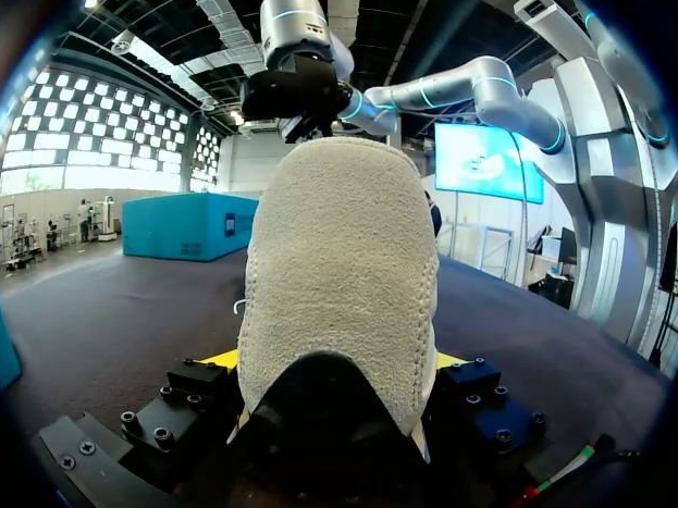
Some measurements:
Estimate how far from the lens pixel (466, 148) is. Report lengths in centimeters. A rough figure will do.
165 centimeters
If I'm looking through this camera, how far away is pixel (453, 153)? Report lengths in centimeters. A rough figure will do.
172 centimeters
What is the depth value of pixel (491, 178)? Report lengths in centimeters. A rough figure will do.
156 centimeters
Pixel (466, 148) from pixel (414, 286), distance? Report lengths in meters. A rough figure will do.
2.14 meters
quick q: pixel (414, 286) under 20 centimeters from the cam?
Yes
